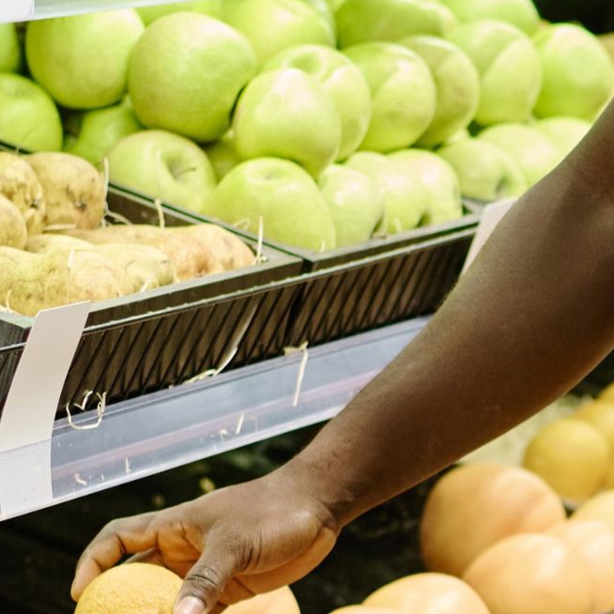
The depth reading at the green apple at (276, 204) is 1.33 metres.
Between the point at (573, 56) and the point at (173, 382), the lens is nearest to the point at (173, 382).
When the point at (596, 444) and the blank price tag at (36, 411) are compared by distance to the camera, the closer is the blank price tag at (36, 411).
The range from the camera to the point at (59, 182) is 1.28 metres.
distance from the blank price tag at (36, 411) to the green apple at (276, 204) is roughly 0.28 metres
